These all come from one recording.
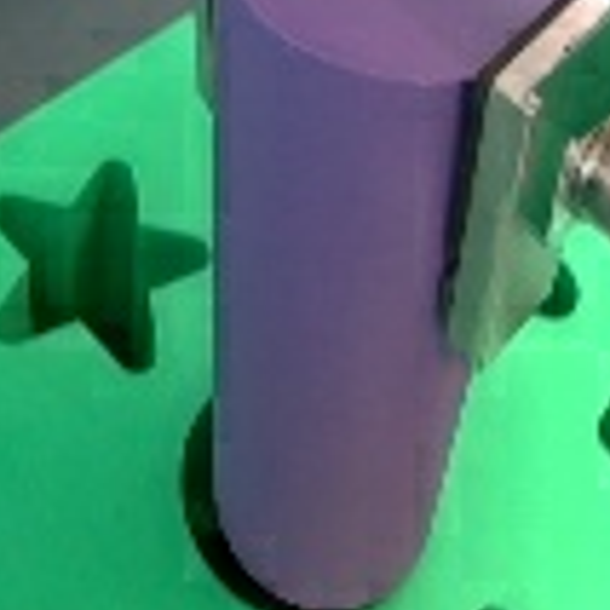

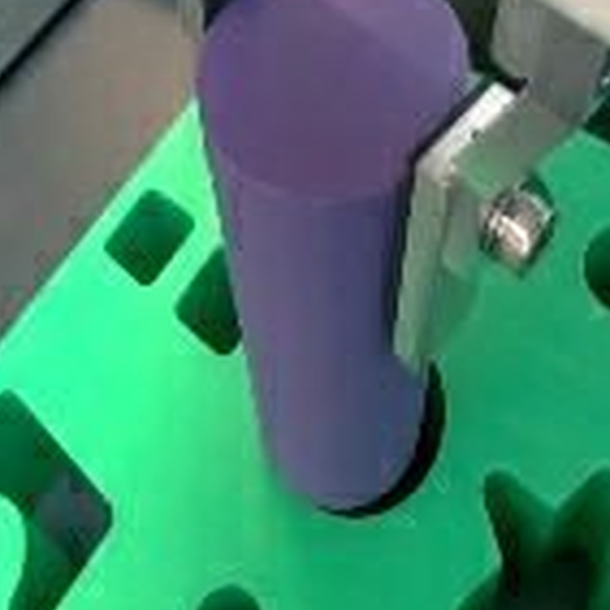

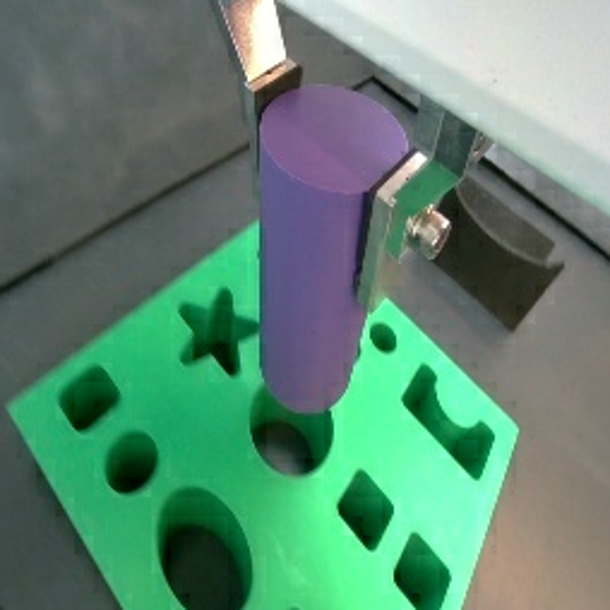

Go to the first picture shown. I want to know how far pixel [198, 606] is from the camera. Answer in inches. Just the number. 7.2
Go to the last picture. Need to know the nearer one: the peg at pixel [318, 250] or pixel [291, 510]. peg at pixel [318, 250]
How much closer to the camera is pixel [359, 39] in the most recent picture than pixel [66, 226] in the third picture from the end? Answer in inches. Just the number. 6.2
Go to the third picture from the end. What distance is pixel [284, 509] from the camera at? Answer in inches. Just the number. 6.2
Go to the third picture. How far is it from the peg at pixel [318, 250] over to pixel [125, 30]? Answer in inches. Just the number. 13.0
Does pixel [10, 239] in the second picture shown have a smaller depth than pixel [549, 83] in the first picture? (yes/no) no
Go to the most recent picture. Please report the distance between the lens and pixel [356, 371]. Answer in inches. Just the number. 10.4
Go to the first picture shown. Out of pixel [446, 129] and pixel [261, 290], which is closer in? pixel [446, 129]
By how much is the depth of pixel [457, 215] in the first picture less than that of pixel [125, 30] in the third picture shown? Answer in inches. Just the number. 8.6
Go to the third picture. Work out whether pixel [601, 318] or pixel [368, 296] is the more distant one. pixel [601, 318]
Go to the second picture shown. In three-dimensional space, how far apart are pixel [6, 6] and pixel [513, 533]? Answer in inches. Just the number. 13.4
